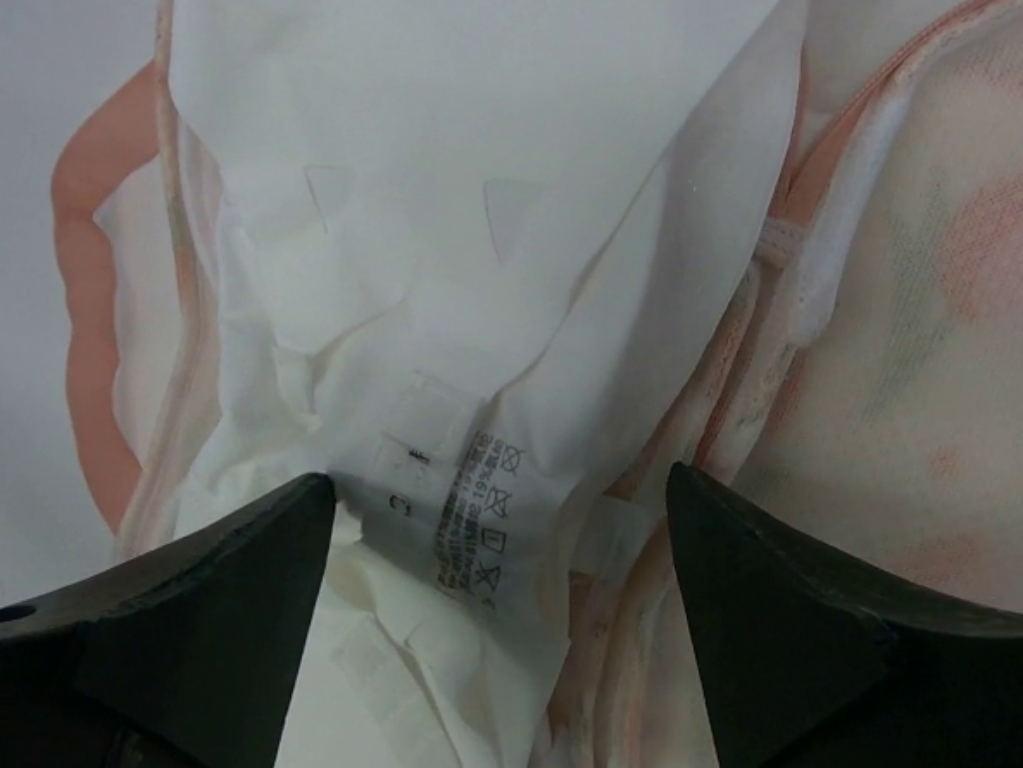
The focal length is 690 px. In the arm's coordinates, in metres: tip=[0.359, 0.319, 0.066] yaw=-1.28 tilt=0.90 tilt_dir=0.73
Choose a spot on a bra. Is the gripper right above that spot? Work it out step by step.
Bra: at (451, 185)
Spot straight below the gripper: (498, 485)
Gap right in the picture ≈ -0.005 m
Gap up in the picture ≈ 0.062 m
Picture right, in the arm's axes = (cos(yaw), sin(yaw)) = (cos(-1.28), sin(-1.28)) = (0.287, -0.958)
Picture up, in the arm's axes = (-sin(yaw), cos(yaw)) = (0.958, 0.287)
Move = gap right × picture right + gap up × picture up = -0.005 × (0.287, -0.958) + 0.062 × (0.958, 0.287) = (0.058, 0.023) m
Goal = tip + move = (0.359, 0.319) + (0.058, 0.023) = (0.417, 0.342) m
Distance to move = √(0.058² + 0.023²) = 0.062 m
Lined up (within 0.02 m)? 0.062 ≥ 0.02, so no
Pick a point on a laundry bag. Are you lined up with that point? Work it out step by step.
Laundry bag: at (968, 323)
Spot straight below the gripper: (498, 485)
Gap right in the picture ≈ 0.088 m
Gap up in the picture ≈ 0.033 m
Picture right, in the arm's axes = (cos(yaw), sin(yaw)) = (cos(-1.28), sin(-1.28)) = (0.287, -0.958)
Picture up, in the arm's axes = (-sin(yaw), cos(yaw)) = (0.958, 0.287)
Move = gap right × picture right + gap up × picture up = 0.088 × (0.287, -0.958) + 0.033 × (0.958, 0.287) = (0.057, -0.075) m
Goal = tip + move = (0.359, 0.319) + (0.057, -0.075) = (0.416, 0.244) m
Distance to move = √(0.057² + (-0.075)²) = 0.094 m
Lined up (within 0.02 m)? 0.094 ≥ 0.02, so no
